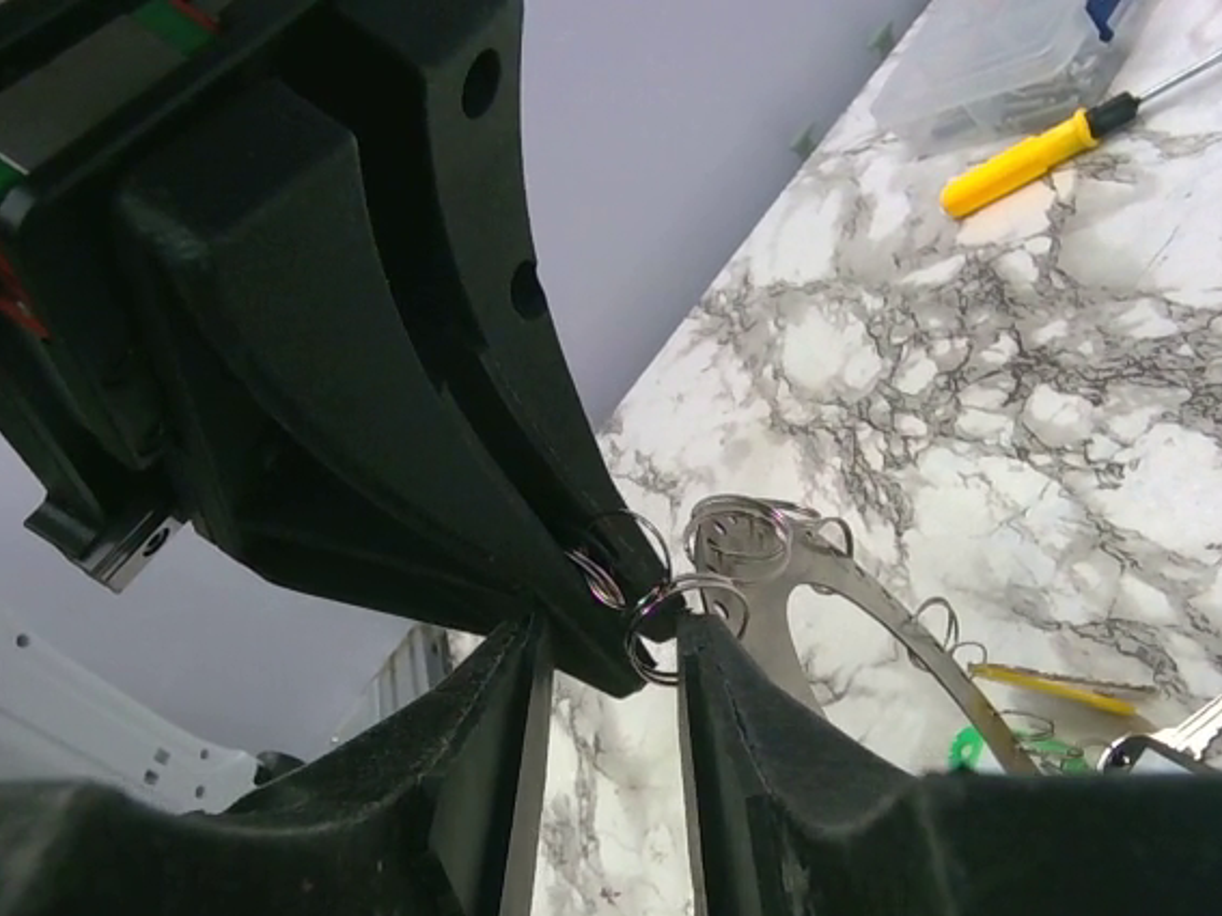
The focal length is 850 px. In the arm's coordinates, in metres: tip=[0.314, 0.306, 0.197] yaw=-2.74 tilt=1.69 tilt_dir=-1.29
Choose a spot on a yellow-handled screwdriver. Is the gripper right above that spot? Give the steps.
Yellow-handled screwdriver: at (1022, 162)
Spot straight below the gripper: (615, 634)
Gap right in the picture ≈ 0.120 m
Gap up in the picture ≈ 0.339 m
Picture right, in the arm's axes = (cos(yaw), sin(yaw)) = (cos(-2.74), sin(-2.74)) = (-0.920, -0.391)
Picture up, in the arm's axes = (-sin(yaw), cos(yaw)) = (0.391, -0.920)
Move = gap right * picture right + gap up * picture up = 0.120 * (-0.920, -0.391) + 0.339 * (0.391, -0.920) = (0.022, -0.359) m
New position = tip + move = (0.314, 0.306) + (0.022, -0.359) = (0.336, -0.053) m
Length of the move = sqrt(0.022^2 + (-0.359)^2) = 0.360 m
Lined up (within 0.02 m)? 0.360 >= 0.02, so no
